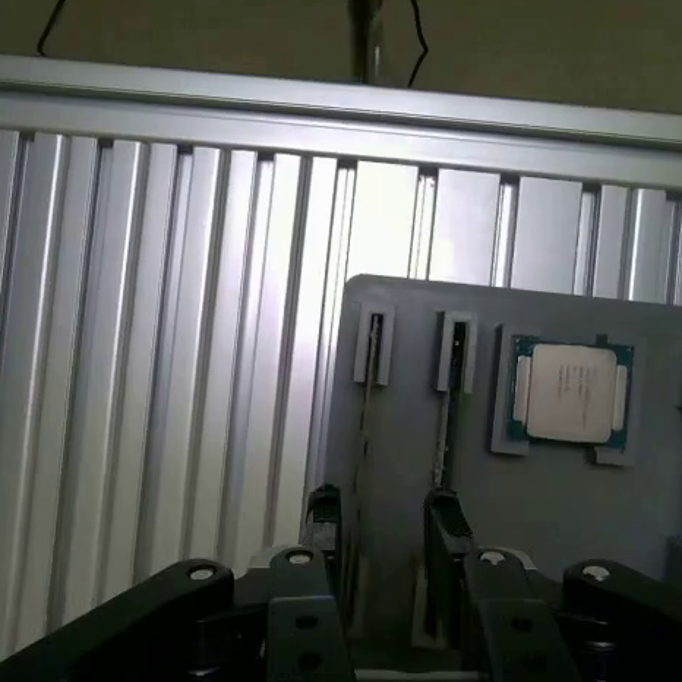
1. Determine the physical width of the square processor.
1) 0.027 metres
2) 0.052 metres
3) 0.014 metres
2)
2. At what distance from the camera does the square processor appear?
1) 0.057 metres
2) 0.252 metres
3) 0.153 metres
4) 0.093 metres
2)
